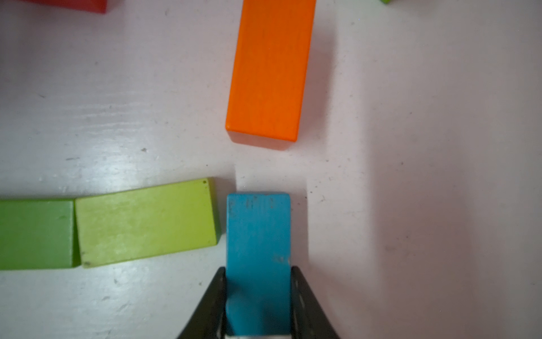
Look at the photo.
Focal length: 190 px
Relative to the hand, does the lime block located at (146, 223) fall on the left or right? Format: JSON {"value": "left"}
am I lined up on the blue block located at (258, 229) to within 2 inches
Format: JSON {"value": true}
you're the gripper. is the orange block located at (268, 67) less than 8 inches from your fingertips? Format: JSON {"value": true}
